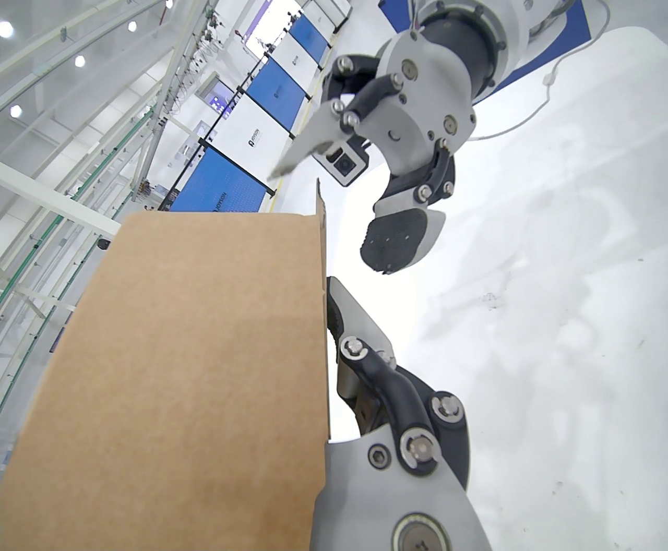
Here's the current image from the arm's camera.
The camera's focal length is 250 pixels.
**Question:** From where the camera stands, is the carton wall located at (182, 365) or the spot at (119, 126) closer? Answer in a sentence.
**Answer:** I'd say the carton wall located at (182, 365).

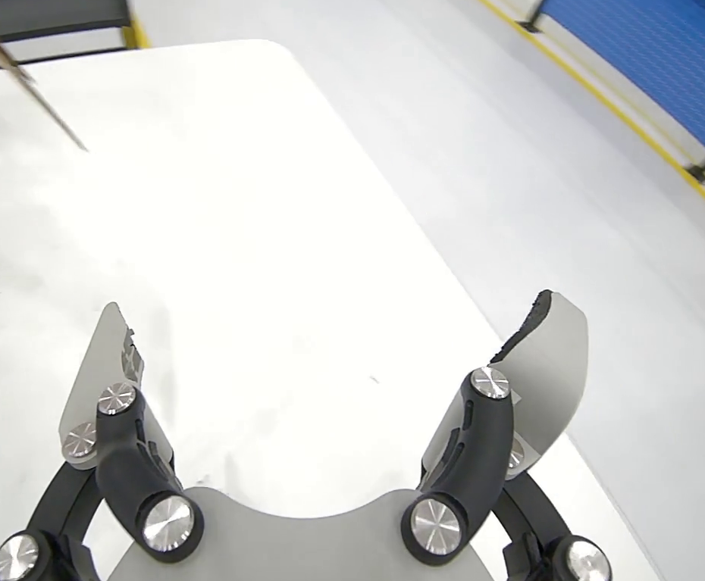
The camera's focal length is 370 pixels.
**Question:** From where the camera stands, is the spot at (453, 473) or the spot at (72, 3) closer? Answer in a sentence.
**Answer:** I'd say the spot at (453, 473).

